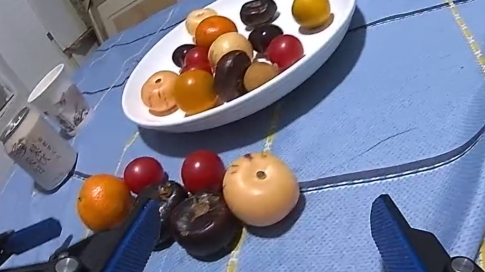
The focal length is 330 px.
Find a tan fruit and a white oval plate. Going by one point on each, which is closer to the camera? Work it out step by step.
Tan fruit: pixel (261, 189), depth ~ 16.2 cm
White oval plate: pixel (325, 41), depth ~ 21.8 cm
Depths: 16.2 < 21.8
Closer: tan fruit
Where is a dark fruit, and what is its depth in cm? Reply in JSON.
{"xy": [204, 222], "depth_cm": 17.1}
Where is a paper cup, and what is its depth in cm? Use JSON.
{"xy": [61, 98], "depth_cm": 36.7}
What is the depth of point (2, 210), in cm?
34.6
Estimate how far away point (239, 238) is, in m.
0.177
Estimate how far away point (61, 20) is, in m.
1.361
